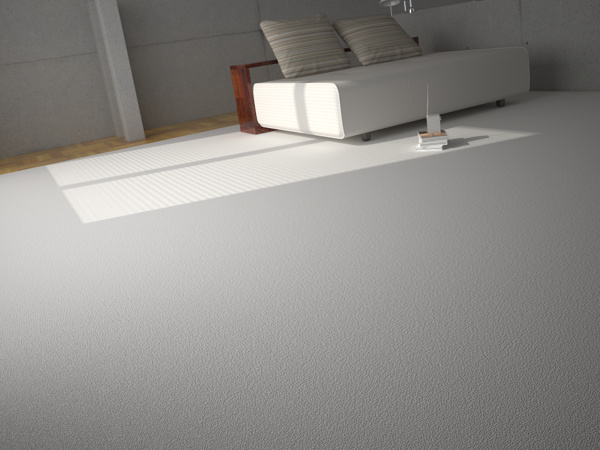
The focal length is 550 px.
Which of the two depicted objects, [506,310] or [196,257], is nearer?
[506,310]

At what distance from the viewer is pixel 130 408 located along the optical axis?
1.52 m

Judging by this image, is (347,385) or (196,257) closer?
(347,385)

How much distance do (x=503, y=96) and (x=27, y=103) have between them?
549 cm

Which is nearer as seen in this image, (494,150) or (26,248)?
(26,248)

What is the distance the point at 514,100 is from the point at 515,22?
3.32 ft

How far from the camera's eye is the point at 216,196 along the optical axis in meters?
3.50

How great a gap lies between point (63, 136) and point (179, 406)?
20.8 ft

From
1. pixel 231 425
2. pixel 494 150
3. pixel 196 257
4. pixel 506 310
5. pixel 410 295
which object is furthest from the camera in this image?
pixel 494 150

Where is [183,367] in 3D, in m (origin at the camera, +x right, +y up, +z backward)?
(-0.34, -0.42, -1.67)

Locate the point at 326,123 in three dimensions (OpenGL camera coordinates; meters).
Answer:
(0.22, 0.82, -4.43)

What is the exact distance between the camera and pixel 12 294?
2413mm

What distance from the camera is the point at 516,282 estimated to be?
188 centimetres

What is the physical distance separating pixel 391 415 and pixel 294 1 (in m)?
7.74

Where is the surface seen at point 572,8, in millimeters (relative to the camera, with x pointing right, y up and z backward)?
(2625, 2082, -5230)

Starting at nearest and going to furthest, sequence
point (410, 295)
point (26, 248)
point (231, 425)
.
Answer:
1. point (231, 425)
2. point (410, 295)
3. point (26, 248)

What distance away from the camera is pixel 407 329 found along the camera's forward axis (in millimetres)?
1698

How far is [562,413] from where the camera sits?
4.19 ft

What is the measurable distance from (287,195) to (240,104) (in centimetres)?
279

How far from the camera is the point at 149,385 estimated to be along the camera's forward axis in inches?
63.4

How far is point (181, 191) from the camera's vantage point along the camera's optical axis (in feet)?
12.4

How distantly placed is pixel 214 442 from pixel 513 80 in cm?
468

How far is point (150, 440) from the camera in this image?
4.54 ft
